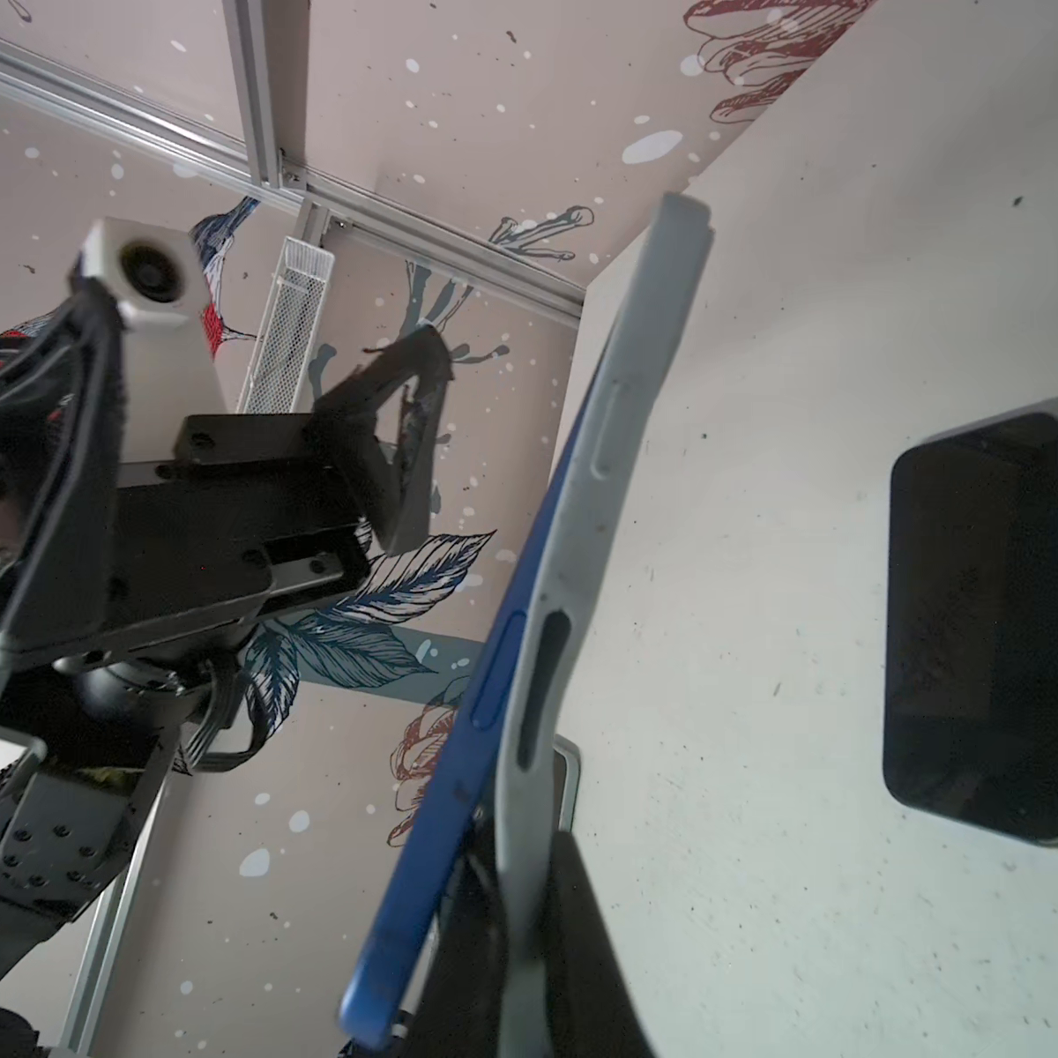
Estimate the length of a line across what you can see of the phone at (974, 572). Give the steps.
Physical span ~ 14.6 cm
Edges: (972, 430), (979, 826)
Span in the image = sqrt((979 - 972)**2 + (826 - 430)**2) = 396 px
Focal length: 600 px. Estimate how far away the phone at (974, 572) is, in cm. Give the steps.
Depth = focal length * physical span / span in the image = 600 * 14.6 / 396 = 22.1 cm
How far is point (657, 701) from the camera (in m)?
0.431
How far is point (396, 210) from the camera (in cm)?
75.0
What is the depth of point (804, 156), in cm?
41.9
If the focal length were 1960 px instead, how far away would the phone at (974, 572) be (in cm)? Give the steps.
Depth = focal length * physical span / span in the image = 1960 * 14.6 / 396 = 72.3 cm
